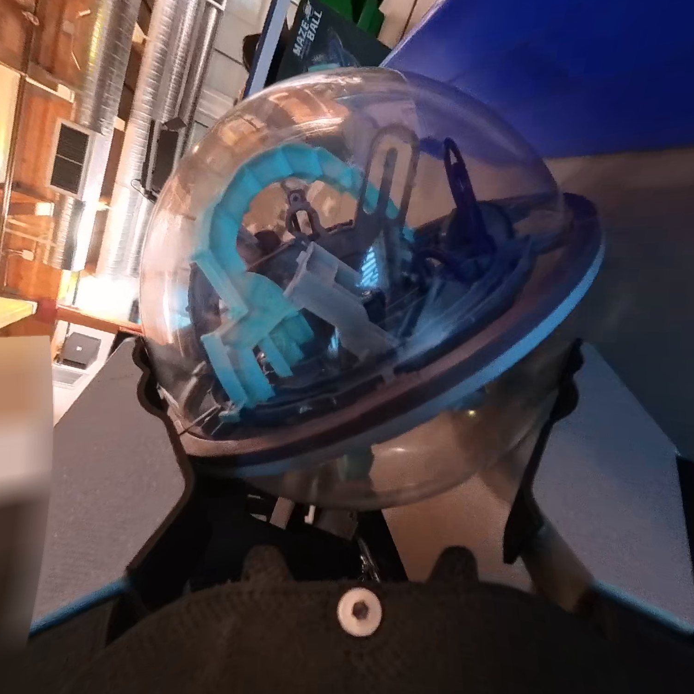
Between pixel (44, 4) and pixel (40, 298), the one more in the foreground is pixel (44, 4).
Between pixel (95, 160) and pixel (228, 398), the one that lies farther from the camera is pixel (95, 160).
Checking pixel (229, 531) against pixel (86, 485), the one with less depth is pixel (86, 485).
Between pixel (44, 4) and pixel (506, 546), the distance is 591.9 centimetres.
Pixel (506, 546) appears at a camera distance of 7.8 centimetres.
